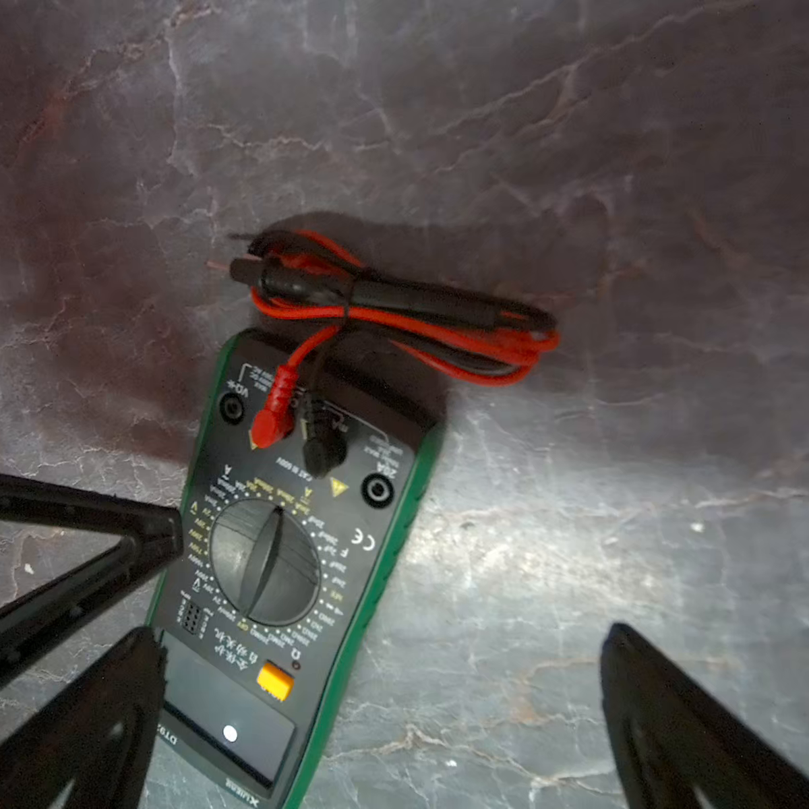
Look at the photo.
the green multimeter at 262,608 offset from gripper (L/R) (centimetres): left: 4
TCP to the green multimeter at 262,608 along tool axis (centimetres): 5
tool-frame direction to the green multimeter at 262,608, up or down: down
